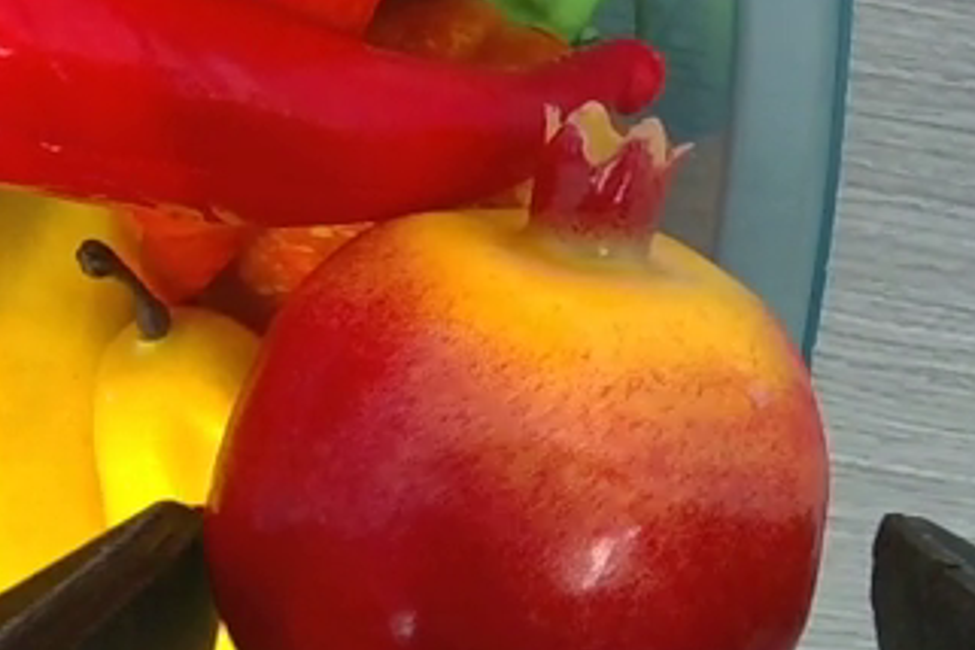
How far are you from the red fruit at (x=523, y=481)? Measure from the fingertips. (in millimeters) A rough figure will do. 34 millimeters
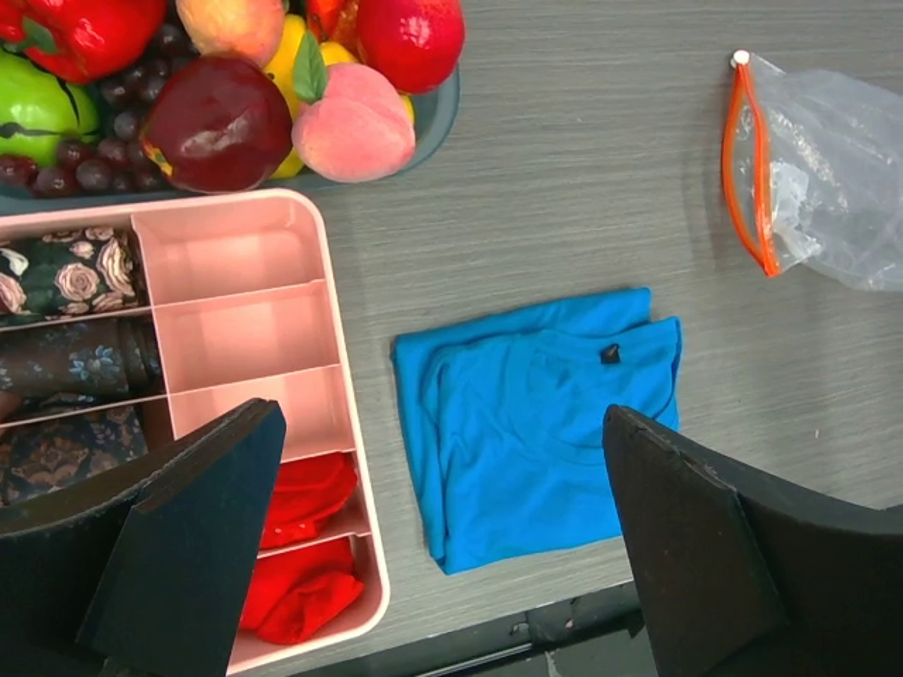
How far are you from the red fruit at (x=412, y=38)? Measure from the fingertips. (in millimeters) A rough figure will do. 290 millimeters
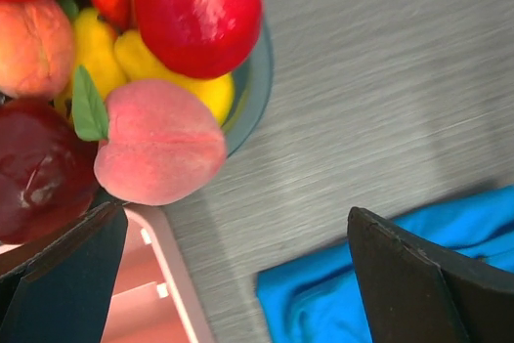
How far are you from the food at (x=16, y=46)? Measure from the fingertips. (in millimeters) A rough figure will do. 162 millimeters
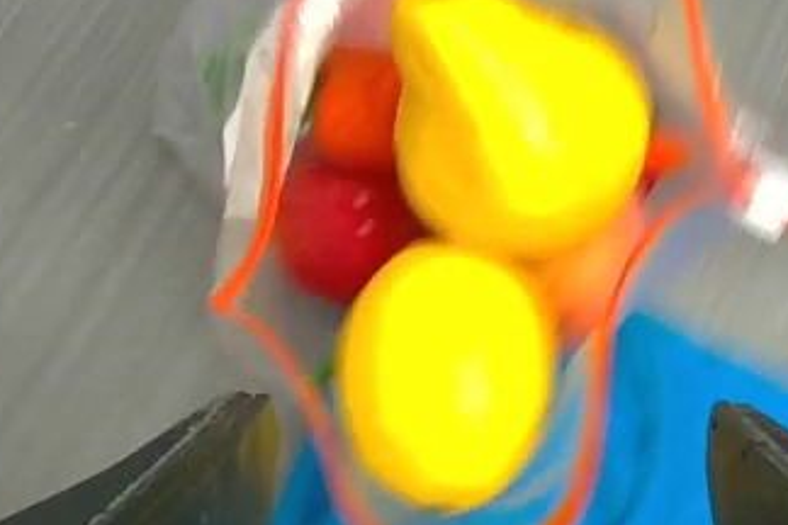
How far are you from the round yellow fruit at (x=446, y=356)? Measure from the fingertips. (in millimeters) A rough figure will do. 135 millimeters
